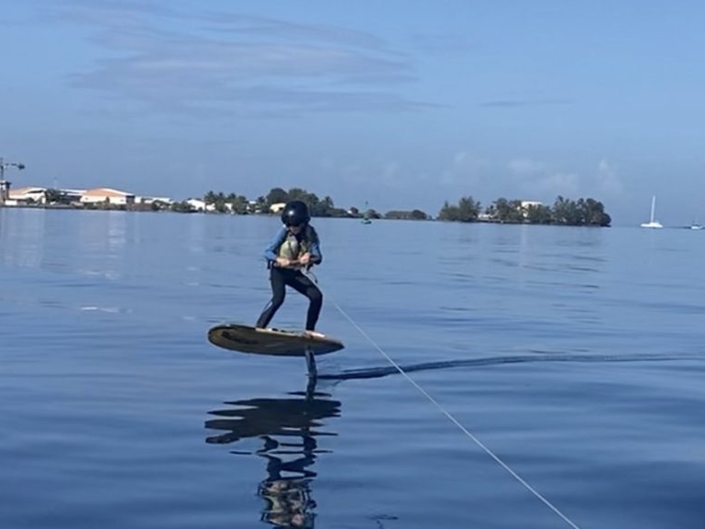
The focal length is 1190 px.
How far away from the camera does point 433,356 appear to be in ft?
66.2

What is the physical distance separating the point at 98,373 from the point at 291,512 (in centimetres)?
816

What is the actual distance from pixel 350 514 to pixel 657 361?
40.1ft

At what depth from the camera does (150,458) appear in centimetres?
1140

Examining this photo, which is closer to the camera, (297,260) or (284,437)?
(284,437)

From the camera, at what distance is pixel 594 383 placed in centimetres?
1743

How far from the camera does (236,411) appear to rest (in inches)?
557

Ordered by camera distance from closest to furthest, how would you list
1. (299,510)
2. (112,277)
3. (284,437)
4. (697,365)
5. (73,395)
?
(299,510) → (284,437) → (73,395) → (697,365) → (112,277)

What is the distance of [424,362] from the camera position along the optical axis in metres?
19.2

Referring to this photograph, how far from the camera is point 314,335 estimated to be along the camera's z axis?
15.7 metres

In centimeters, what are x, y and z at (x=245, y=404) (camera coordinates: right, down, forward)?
(-132, 173, 1465)

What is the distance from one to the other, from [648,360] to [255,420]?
9.41 meters

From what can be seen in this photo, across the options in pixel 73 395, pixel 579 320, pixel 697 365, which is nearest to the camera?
pixel 73 395

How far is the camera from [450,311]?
29525mm

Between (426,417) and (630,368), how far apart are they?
21.5 feet

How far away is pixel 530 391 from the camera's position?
1646 centimetres

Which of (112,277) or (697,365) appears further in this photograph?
(112,277)

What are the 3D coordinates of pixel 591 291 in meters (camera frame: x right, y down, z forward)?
(7.95, 0.88, 39.54)

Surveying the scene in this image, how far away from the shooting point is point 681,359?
2098 cm

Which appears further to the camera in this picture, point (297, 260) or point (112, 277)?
point (112, 277)

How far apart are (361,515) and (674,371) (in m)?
11.0

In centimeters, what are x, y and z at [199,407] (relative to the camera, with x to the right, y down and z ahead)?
(-185, 173, 1439)

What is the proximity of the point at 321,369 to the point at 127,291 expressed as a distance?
52.5 feet
